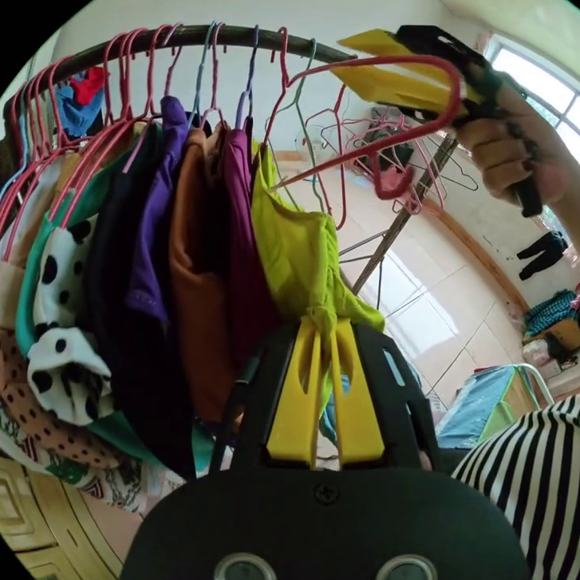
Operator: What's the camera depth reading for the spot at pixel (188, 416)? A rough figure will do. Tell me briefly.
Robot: I'd say 0.3 m.
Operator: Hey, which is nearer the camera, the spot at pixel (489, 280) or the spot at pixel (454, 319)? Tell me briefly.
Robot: It looks like the spot at pixel (454, 319) is nearer.
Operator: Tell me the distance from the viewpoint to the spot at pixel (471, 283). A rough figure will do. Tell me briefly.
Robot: Approximately 2.2 m.
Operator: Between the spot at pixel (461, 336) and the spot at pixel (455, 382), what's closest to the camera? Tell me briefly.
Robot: The spot at pixel (455, 382) is closest.
